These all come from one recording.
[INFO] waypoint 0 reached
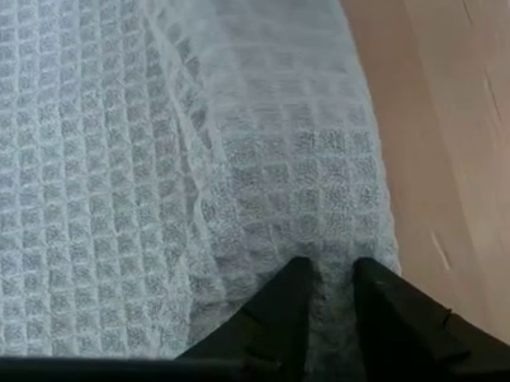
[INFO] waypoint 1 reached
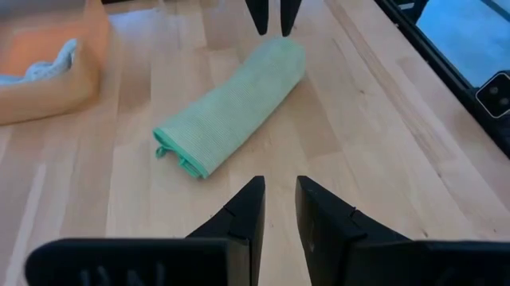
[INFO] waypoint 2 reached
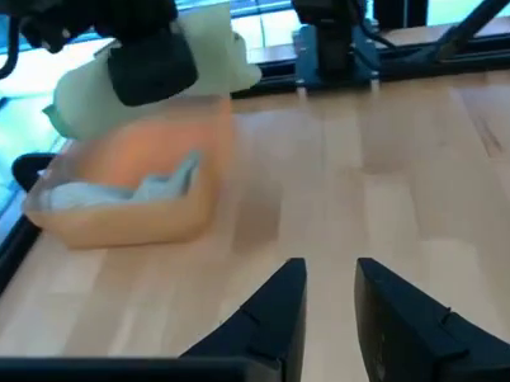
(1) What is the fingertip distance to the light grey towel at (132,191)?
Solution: 38.3cm
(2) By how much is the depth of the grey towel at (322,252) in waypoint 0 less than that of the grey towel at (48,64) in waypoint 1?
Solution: 24.2cm
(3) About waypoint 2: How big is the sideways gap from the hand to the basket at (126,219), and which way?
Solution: left: 18.1cm
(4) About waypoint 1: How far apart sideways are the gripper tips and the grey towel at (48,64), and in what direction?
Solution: left: 29.5cm
